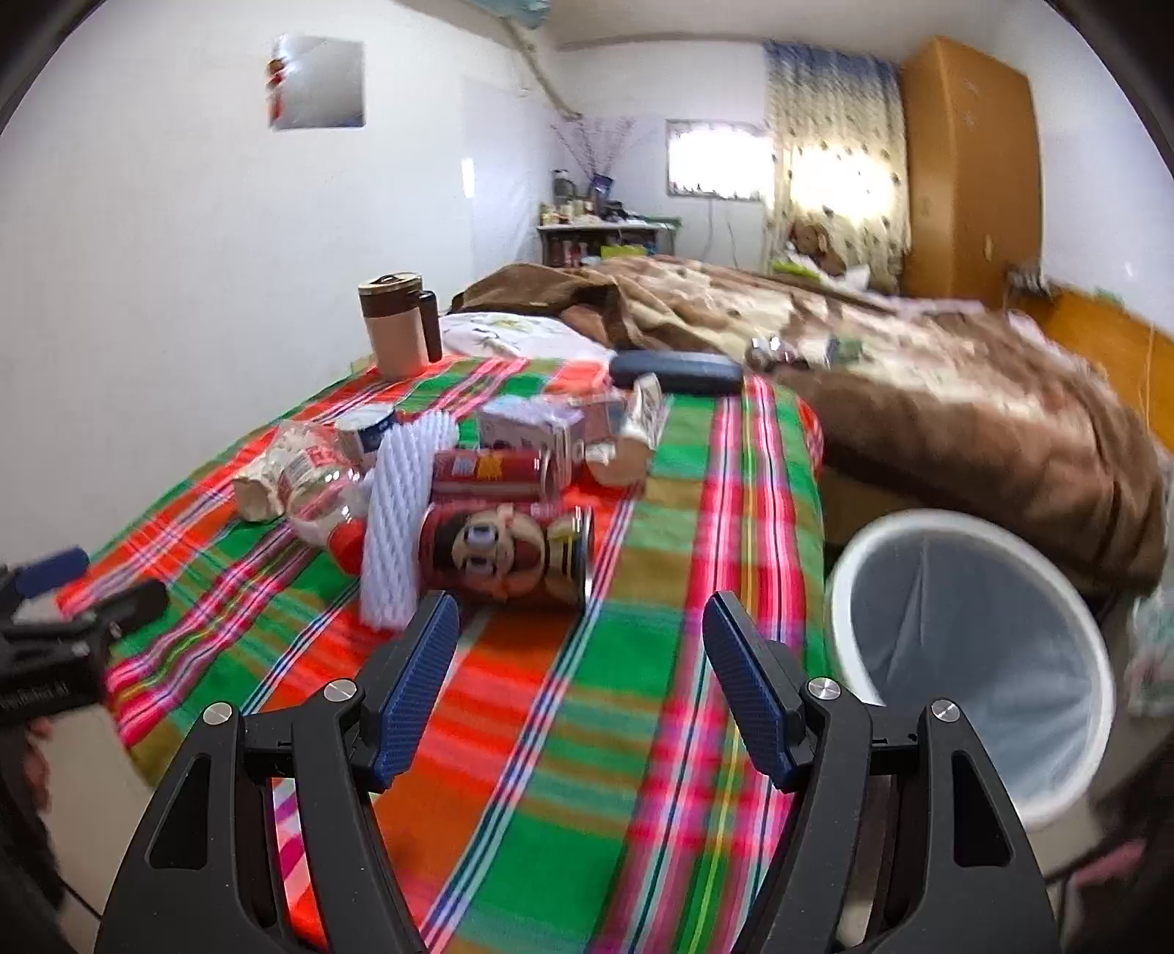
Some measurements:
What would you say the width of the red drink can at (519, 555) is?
4.8 cm wide.

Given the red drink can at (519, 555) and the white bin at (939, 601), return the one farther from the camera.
It's the white bin.

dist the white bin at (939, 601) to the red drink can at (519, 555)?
Best guess: 32.5 cm.

